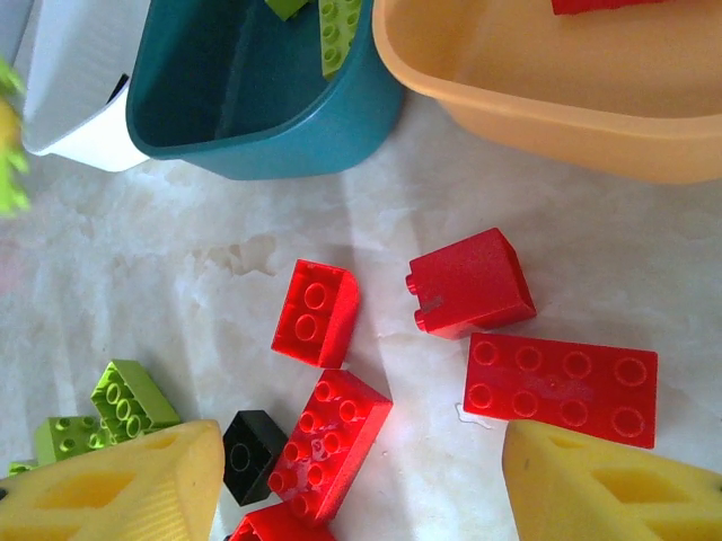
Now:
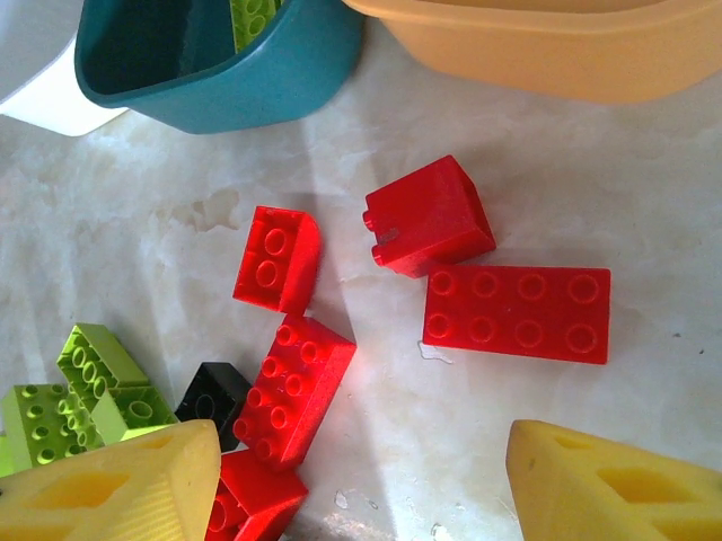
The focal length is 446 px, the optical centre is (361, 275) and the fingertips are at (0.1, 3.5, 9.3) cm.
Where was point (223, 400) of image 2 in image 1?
[258, 450]
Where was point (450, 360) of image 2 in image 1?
[489, 425]
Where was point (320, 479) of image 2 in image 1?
[352, 536]
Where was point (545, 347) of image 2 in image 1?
[591, 427]
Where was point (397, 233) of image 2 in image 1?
[441, 302]
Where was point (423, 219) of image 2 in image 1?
[468, 289]
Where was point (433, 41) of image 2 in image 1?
[483, 119]
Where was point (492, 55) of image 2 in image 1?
[541, 136]
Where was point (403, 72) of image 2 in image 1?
[443, 133]
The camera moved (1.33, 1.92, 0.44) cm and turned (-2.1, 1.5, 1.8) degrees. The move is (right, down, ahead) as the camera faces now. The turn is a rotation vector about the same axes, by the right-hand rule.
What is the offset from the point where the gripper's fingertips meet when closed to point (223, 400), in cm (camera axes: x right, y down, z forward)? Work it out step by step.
In image 1: (258, 450)
Lens distortion: small
Corrected for the turn = (258, 450) rotated by (2.1, -1.5, -1.8) degrees = (252, 436)
Disparity in y = 436 - 400 = 36 px
Pixels from centre = 436 - 275 = 161 px
Depth = (focal length · move down - pixels from centre · move ahead) / disparity = (446 · 1.92 - 161 · 0.44) / 36 = (856.32 - 70.84) / 36 = 785.48 / 36 = 21.8 cm
Right of the camera = (x - centre x) · depth / focal length = (223 - 361) · 21.8 / 446 = -6.7 cm
Down from the camera = (y - centre y) · depth / focal length = (400 - 275) · 21.8 / 446 = 6.1 cm
From the fingertips = (right, down, depth) - fingertips = (-6.7, 6.1, 21.8) - (0.1, 3.5, 9.3) = (-6.8, 2.6, 12.5) cm
Would closing now pinch that exact spot? no
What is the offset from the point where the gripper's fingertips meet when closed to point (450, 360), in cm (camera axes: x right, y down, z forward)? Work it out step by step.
In image 1: (489, 425)
Lens distortion: small
Corrected for the turn = (489, 425) rotated by (2.1, -1.5, -1.8) degrees = (479, 402)
Disparity in y = 402 - 360 = 42 px
Pixels from centre = 402 - 275 = 127 px
Depth = (focal length · move down - pixels from centre · move ahead) / disparity = (446 · 1.92 - 127 · 0.44) / 42 = (856.32 - 55.88) / 42 = 800.44 / 42 = 19.1 cm
Right of the camera = (x - centre x) · depth / focal length = (450 - 361) · 19.1 / 446 = 3.8 cm
Down from the camera = (y - centre y) · depth / focal length = (360 - 275) · 19.1 / 446 = 3.6 cm
From the fingertips = (right, down, depth) - fingertips = (3.8, 3.6, 19.1) - (0.1, 3.5, 9.3) = (3.7, 0.1, 9.8) cm
Would closing now pinch that exact spot? no
